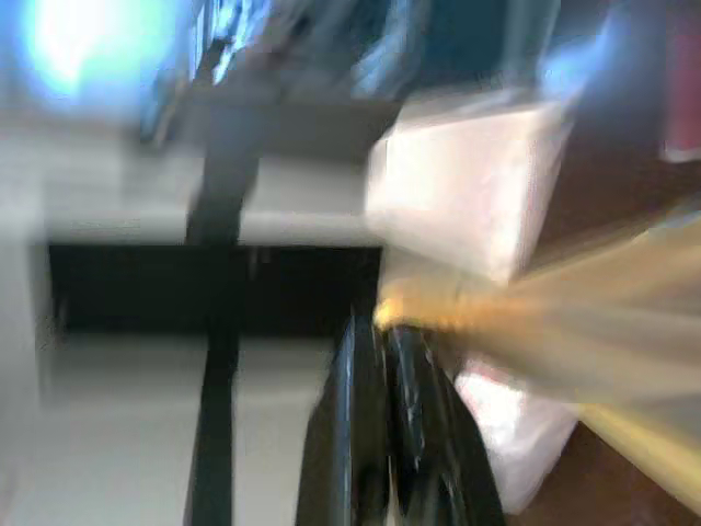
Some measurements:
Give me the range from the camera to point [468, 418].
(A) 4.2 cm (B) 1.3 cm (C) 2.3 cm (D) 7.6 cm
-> D
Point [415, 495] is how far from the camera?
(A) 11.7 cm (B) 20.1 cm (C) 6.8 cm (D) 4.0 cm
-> C
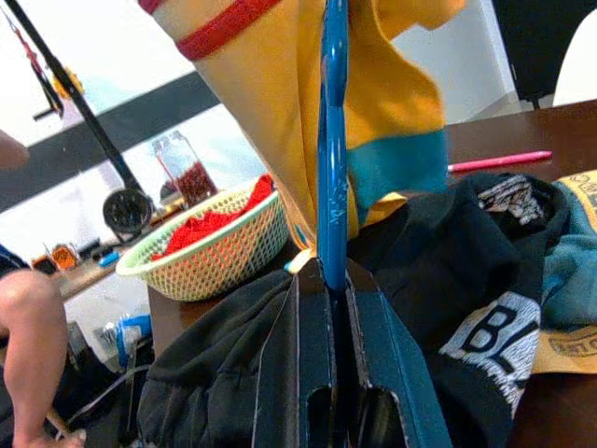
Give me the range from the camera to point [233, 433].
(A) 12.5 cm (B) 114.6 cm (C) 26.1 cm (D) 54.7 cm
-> C
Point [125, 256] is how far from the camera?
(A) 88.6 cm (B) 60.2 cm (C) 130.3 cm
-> B
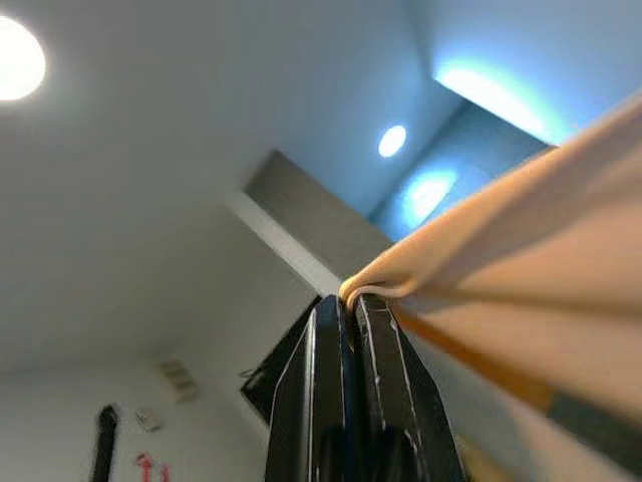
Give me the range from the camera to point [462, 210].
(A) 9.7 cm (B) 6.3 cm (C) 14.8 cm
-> A
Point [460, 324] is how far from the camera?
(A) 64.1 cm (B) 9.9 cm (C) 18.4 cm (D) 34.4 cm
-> B
